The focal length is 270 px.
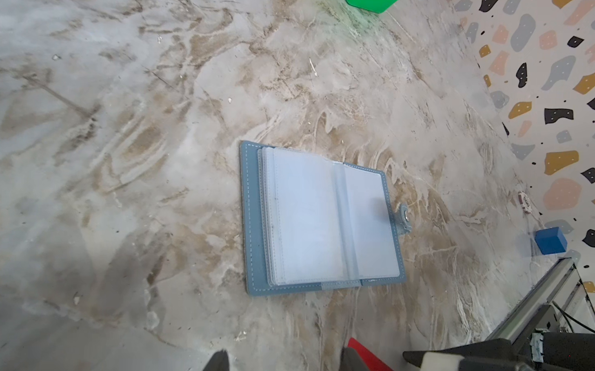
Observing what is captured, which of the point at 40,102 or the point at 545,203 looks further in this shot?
the point at 545,203

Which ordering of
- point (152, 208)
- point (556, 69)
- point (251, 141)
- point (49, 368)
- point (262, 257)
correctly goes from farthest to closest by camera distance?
point (556, 69)
point (251, 141)
point (262, 257)
point (152, 208)
point (49, 368)

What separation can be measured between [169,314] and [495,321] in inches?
14.46

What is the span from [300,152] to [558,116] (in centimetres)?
60.9

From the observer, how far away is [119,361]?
0.123m

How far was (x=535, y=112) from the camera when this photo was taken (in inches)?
23.31

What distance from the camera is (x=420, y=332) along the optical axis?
0.249m

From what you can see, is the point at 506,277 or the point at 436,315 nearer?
the point at 436,315

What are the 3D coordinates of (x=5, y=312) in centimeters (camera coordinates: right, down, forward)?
(-12.5, 5.1, 10.7)

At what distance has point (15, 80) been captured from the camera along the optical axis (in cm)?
13.8

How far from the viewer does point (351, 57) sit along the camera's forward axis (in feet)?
1.087

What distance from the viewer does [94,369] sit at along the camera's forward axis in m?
0.116

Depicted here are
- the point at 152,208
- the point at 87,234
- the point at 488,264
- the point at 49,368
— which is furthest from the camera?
the point at 488,264

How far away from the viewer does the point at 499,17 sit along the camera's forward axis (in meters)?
0.628

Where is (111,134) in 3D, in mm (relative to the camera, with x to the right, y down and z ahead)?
(-108, -27, 156)

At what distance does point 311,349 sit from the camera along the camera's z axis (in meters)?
0.181

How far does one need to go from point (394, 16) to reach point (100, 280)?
0.481 m

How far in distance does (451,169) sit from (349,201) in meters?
0.221

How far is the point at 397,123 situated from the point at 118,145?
296 mm

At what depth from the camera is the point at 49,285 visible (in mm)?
118

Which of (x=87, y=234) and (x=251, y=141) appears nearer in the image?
(x=87, y=234)

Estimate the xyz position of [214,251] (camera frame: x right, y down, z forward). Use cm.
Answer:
(-5.2, 3.9, 16.6)

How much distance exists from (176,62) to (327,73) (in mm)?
153
